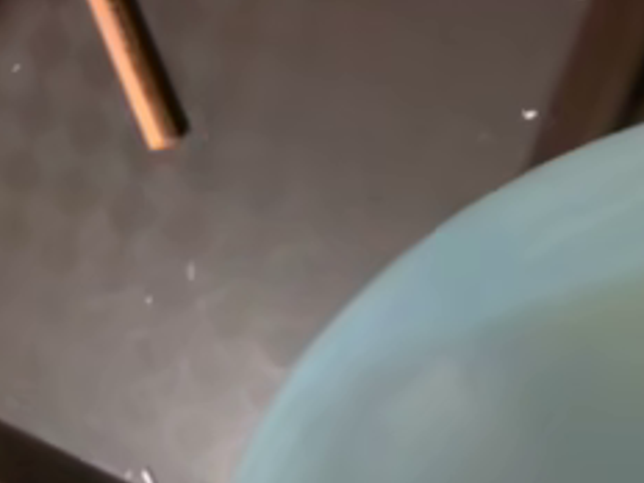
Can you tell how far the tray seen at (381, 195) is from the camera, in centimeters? 21.6 cm.
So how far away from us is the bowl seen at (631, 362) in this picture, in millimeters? 67 mm.
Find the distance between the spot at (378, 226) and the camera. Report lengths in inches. 8.6 in.
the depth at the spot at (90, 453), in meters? 0.250 m.
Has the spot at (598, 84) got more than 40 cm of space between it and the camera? No.
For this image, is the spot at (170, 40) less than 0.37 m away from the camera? Yes.
